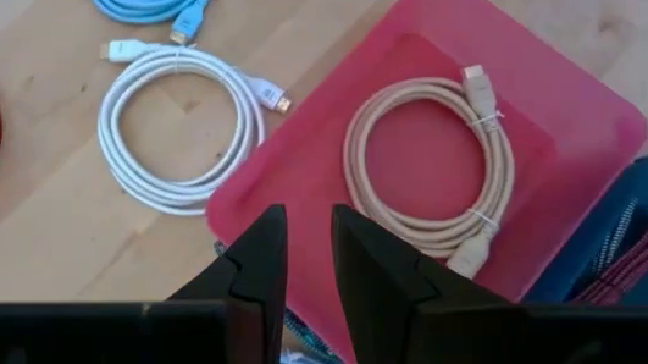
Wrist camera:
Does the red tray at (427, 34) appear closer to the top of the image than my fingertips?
Yes.
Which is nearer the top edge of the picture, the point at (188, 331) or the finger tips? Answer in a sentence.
The finger tips are nearer the top of the picture than the point at (188, 331).
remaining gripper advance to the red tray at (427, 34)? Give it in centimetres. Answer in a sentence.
Ignoring sideways offset, the red tray at (427, 34) is ahead of the fingertips along the gripper's axis by 26.4 centimetres.
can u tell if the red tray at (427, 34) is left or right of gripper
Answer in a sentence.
Relative to the end effector, the red tray at (427, 34) falls on the right.
